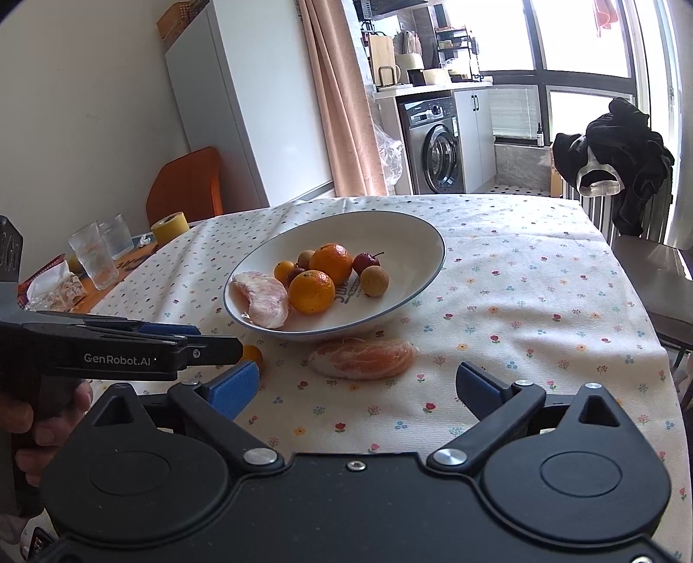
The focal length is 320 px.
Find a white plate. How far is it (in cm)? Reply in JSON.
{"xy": [412, 245], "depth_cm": 30.9}
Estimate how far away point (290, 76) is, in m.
1.003
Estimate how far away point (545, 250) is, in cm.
29.0
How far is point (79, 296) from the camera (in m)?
0.479
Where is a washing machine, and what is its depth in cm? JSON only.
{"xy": [429, 122], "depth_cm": 164.2}
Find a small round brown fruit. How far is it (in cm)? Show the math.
Location: (374, 278)
Opposite edges: (374, 265), (374, 296)
Size in pixels = 296 - 265 = 31 px
Actual size ≈ 2.7 cm
Distance from the camera = focal length · actual size / size in pixels = 320 · 2.7 / 31 = 27.9 cm
